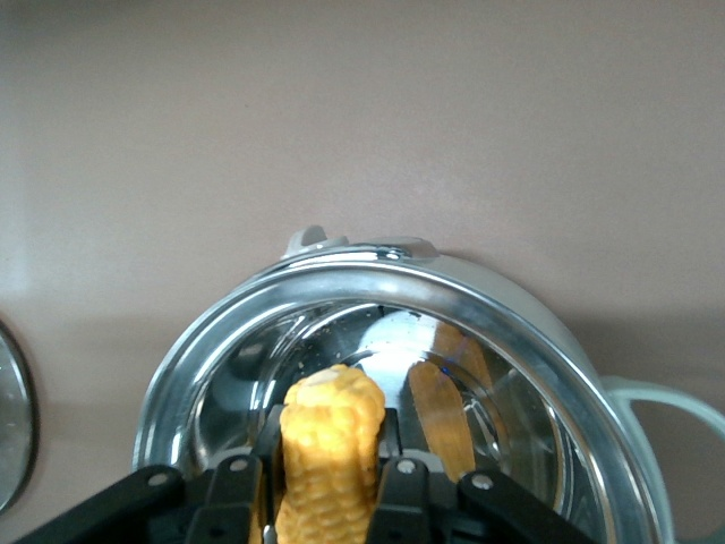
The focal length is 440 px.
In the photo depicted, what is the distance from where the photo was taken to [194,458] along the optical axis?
209mm

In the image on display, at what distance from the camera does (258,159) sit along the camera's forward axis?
0.35 meters

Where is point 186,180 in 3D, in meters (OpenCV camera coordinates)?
(-0.151, -0.079, 0.369)

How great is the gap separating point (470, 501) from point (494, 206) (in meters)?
0.22

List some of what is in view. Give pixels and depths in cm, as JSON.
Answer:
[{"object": "pot", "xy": [511, 306], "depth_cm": 15.8}, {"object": "corn", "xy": [331, 443], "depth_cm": 12.8}]

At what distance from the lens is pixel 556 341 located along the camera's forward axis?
0.15 meters

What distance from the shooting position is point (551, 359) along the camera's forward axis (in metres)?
0.15

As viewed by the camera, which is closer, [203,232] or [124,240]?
[203,232]

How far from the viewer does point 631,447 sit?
152 millimetres

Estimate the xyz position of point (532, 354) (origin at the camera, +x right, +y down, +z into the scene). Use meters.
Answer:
(0.060, 0.029, 0.157)

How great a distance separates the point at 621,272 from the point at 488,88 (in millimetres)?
146

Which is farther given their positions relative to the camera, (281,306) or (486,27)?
(486,27)

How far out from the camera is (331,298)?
0.18 m

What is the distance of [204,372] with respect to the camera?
0.650 feet

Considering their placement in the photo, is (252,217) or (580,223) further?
(252,217)

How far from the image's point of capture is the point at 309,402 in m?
0.14

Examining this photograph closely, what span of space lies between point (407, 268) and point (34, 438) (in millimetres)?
463
